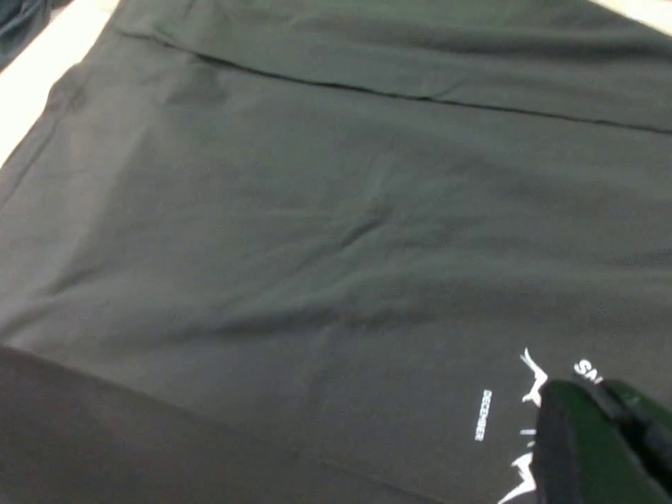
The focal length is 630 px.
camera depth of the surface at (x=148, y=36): 0.634 m
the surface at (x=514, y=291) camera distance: 0.399 m
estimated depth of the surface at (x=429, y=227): 0.442 m
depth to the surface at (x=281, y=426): 0.376 m
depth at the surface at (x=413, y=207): 0.455 m
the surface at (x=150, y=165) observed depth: 0.529 m
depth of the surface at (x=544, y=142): 0.468 m
